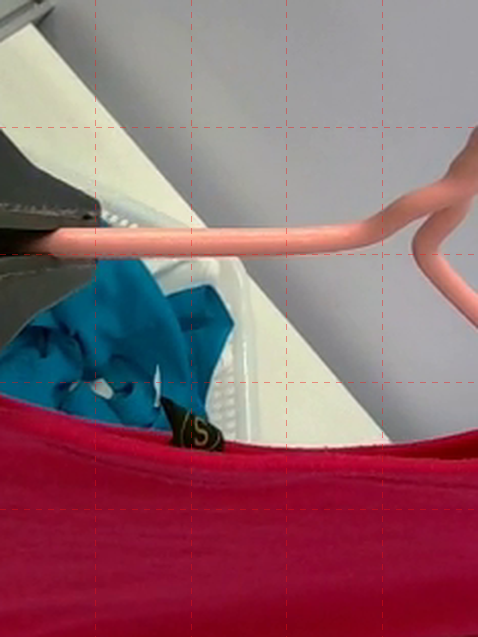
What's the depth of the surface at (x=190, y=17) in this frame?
I'd estimate 31.1 inches.

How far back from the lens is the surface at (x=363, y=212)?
The camera is 34.1 inches from the surface at (x=363, y=212).

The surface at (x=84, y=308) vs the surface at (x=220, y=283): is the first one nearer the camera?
Yes.

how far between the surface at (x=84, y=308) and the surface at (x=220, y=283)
Close to 6.4 inches.

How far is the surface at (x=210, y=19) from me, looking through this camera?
30.9 inches from the camera.

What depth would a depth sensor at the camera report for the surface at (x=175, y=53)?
32.4 inches.

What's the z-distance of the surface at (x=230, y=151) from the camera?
Around 34.5 inches.

